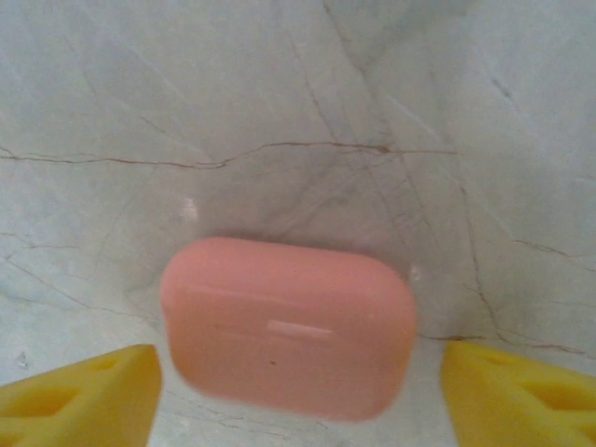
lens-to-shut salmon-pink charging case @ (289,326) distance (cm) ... 7.8
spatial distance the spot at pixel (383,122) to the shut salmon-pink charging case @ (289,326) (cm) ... 4.6
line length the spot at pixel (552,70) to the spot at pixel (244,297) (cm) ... 7.2
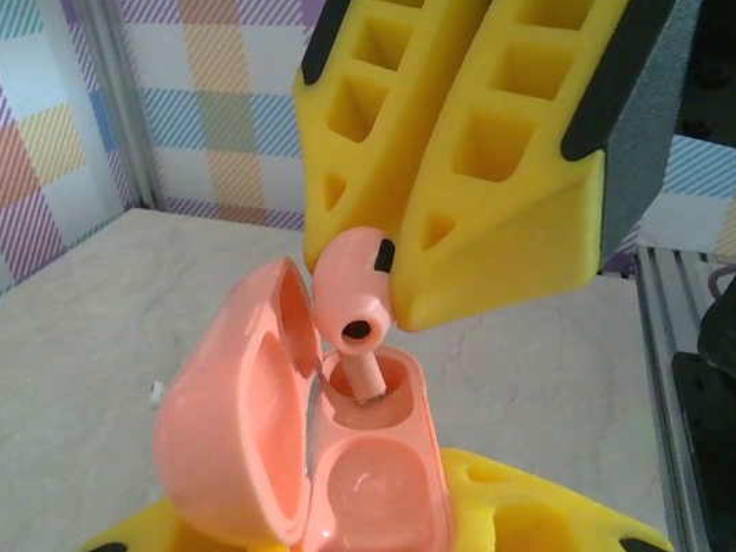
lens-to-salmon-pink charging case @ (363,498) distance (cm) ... 7.6
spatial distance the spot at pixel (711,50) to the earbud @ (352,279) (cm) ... 8.6
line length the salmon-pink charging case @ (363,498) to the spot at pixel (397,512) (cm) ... 0.6
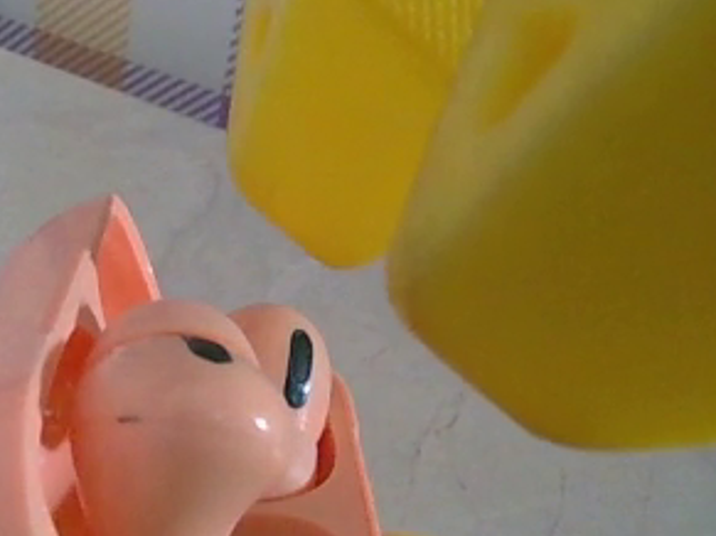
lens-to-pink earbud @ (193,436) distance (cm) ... 5.8
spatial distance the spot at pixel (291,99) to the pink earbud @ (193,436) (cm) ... 3.2
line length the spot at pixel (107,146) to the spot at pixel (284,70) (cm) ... 56.9
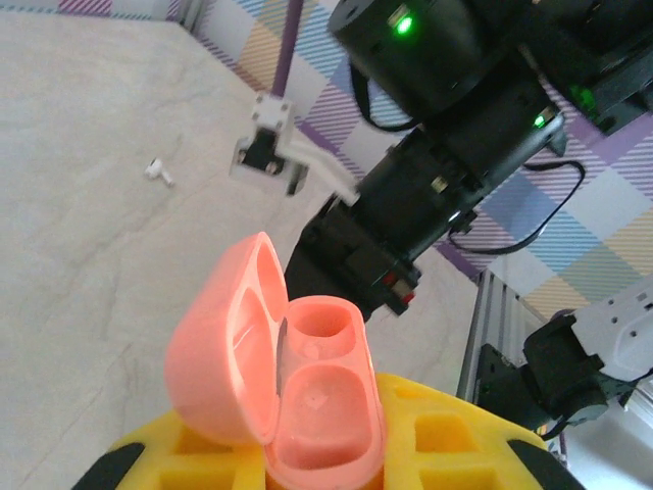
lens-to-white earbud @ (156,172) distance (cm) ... 42.4
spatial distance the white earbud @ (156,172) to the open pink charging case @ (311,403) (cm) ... 40.4
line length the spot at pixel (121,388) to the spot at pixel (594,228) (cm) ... 69.7
